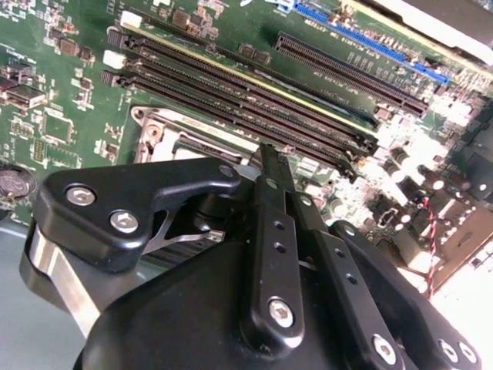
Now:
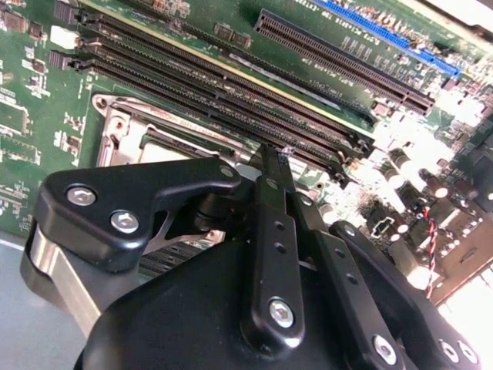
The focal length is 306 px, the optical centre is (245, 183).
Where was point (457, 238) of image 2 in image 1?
[454, 226]
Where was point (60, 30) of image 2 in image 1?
[111, 53]
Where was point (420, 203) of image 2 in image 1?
[420, 195]
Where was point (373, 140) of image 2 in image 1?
[377, 140]
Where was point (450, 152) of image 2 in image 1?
[444, 149]
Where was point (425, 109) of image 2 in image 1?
[421, 112]
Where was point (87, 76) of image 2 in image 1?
[127, 91]
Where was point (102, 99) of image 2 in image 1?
[140, 111]
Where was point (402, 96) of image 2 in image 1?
[400, 101]
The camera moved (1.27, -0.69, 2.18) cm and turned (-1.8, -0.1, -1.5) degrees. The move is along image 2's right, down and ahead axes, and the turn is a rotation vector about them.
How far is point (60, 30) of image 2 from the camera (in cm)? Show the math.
Match in image 1: (111, 53)
Lens distortion: small
With the camera's turn undone = (111, 53) rotated by (1.8, 0.1, 1.5) degrees = (113, 38)
Parallax in x = 113 − 60 = 53 px
Pixels from centre = 113 − 245 = -132 px
Depth = (focal length × move right − pixels from centre × move ahead) / parallax = (306 × 1.27 − (-132) × 2.18) / 53 = (388.62 − (-287.76)) / 53 = 676.38 / 53 = 12.8 cm
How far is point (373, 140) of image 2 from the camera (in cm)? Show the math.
Match in image 1: (377, 140)
Lens distortion: small
With the camera's turn undone = (377, 140) rotated by (1.8, 0.1, 1.5) degrees = (379, 134)
Parallax in x = 379 − 373 = 6 px, too small to triangulate
Depth ≈ 14.3 cm
